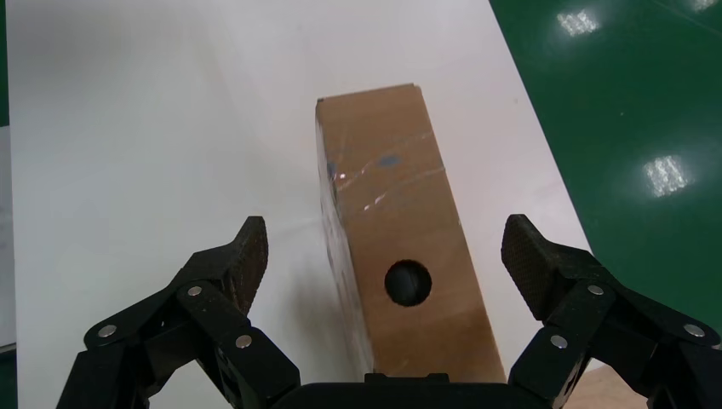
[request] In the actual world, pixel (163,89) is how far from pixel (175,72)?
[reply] approximately 2.5 cm
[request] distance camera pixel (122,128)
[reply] approximately 39.6 cm
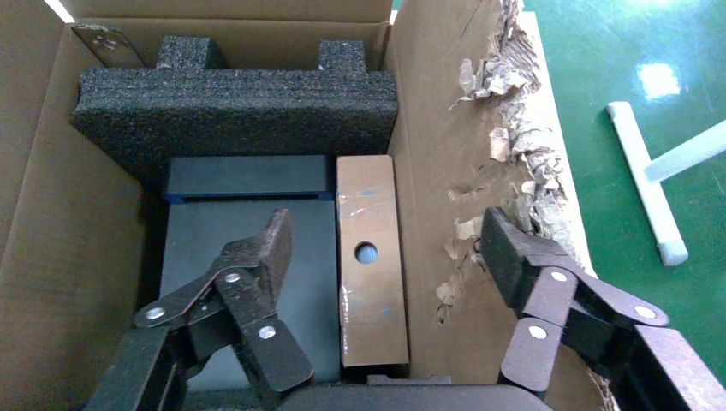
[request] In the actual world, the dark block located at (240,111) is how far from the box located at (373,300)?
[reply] approximately 19.5 cm
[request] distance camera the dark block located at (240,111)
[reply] approximately 31.5 cm
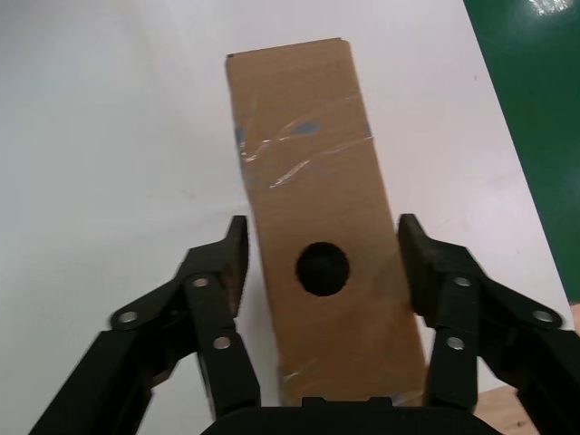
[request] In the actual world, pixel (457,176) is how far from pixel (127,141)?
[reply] approximately 31.3 cm
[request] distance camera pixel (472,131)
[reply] approximately 37.5 cm
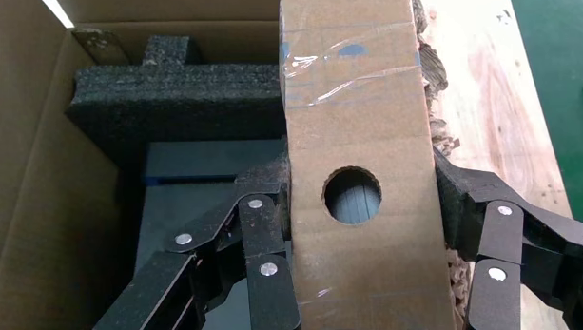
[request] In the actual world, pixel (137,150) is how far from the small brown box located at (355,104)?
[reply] approximately 39.7 cm
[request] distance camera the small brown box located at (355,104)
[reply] approximately 14.3 cm
